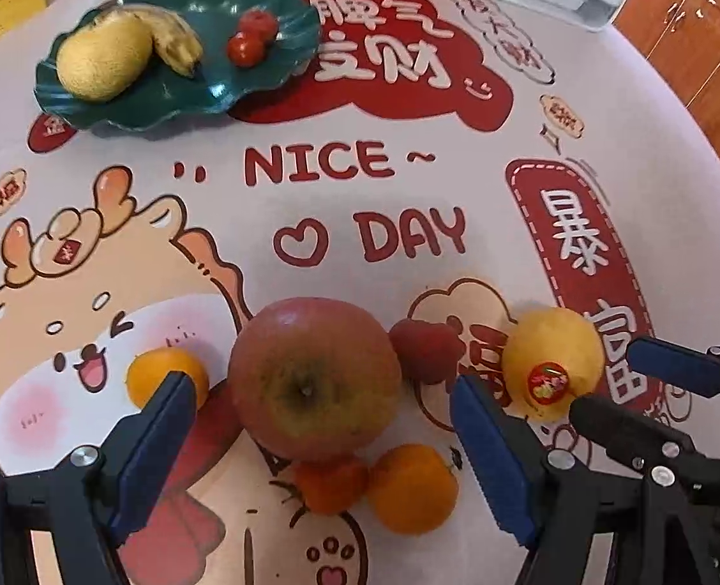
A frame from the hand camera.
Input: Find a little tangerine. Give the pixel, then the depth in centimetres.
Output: (329, 482), 14.4 cm
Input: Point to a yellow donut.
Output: I don't see the yellow donut anywhere in the frame.
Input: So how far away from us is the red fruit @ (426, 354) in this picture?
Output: 16.6 cm
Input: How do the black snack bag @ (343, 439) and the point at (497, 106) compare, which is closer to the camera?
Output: I don't see any black snack bag in this image.
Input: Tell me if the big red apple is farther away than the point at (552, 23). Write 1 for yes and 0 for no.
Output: 0
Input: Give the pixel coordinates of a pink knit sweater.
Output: No pink knit sweater in view, so I can't say.
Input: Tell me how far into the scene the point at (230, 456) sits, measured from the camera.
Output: 16.1 cm
